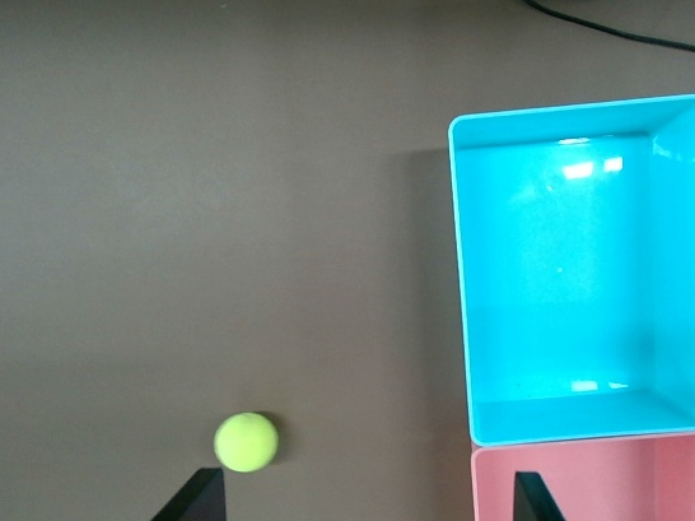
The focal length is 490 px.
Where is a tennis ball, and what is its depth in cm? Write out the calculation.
Position in the image: (246, 441)
Edge pixels: (214, 442), (279, 442)
Size in the image = 279 - 214 = 65 px
Real size ≈ 7.3 cm
Distance = focal length · real size / size in the image = 490 · 7.3 / 65 = 55.0 cm
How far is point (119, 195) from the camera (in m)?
0.57
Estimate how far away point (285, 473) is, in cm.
60.8
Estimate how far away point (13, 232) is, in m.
0.58
